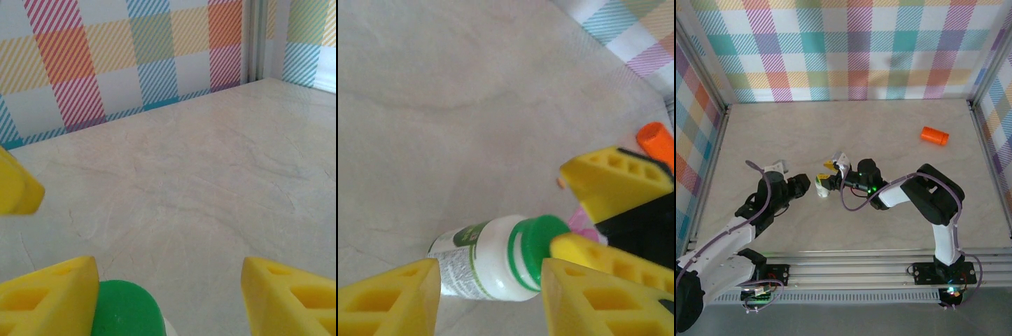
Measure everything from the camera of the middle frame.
How far to the side of the end effector does the pink tube @ column 581, row 223 lie? (in inches) Round it. My estimate is 4 inches to the right.
how far do I still have to push forward to be even with the pink tube @ column 581, row 223
(in inches) Round it. About 8 inches, forward only.
Still short of the white bottle @ column 479, row 262 after the jaws advance 1 inch straight ahead? Yes or no? Yes
